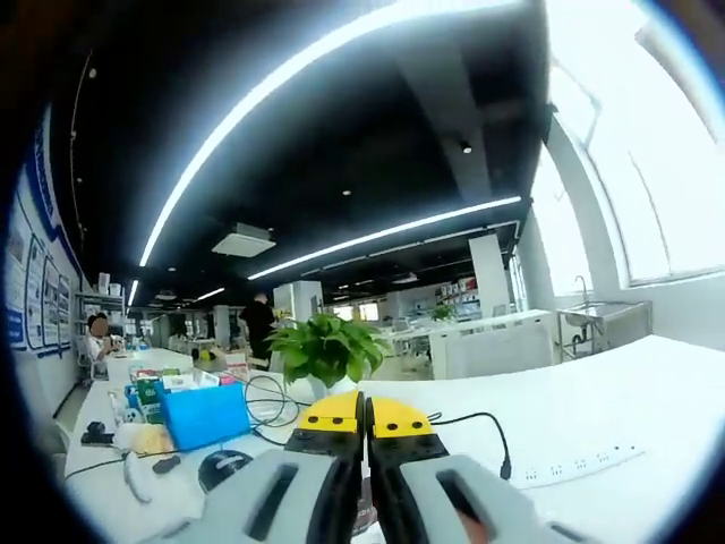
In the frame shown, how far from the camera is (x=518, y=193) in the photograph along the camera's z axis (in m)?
3.247

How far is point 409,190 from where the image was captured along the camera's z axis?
3.139 metres

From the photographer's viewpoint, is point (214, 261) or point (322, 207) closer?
point (322, 207)

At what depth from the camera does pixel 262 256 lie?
14.616 feet

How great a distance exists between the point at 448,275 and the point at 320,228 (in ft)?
9.580

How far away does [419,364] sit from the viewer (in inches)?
150.91

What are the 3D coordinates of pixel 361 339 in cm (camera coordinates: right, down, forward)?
(-4.1, 17.0, 67.2)

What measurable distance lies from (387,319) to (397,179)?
9.382 feet

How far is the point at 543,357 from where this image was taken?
0.725 meters

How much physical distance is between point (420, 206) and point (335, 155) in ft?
5.484

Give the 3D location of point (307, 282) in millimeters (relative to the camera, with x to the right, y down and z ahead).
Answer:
(-1492, 66, 5081)

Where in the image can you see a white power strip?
[579,464]

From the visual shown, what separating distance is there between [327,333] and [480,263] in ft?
15.582

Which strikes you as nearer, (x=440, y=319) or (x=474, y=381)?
(x=474, y=381)

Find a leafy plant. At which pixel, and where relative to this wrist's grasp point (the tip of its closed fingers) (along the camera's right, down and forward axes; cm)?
[322, 350], offset (-16.1, 14.1, 50.7)

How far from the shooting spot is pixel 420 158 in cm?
250.5

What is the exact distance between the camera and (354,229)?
13.210ft

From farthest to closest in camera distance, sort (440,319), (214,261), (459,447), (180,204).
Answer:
1. (214,261)
2. (440,319)
3. (180,204)
4. (459,447)

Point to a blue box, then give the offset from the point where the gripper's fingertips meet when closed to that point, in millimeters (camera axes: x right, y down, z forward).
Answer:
[203, 416], offset (-402, 253, 242)

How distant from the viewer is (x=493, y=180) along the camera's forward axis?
9.693ft

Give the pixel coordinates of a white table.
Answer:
(588, 419)
